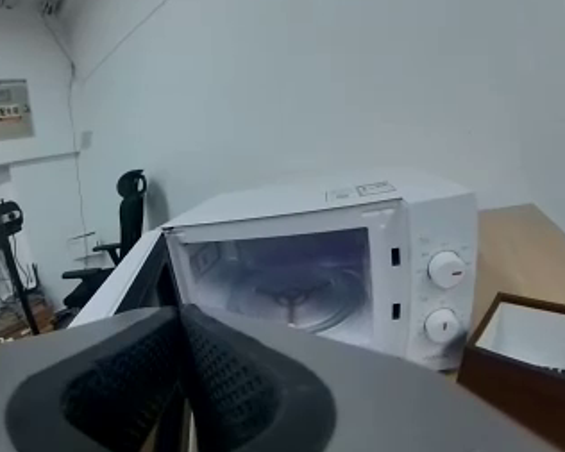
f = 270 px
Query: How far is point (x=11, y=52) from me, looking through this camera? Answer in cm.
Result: 137.7 cm
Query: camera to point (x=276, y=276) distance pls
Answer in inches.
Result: 28.3 in
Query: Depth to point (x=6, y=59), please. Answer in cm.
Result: 135.0 cm
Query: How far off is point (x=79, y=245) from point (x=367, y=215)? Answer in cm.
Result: 289.2 cm
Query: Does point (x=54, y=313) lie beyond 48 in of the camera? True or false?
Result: true
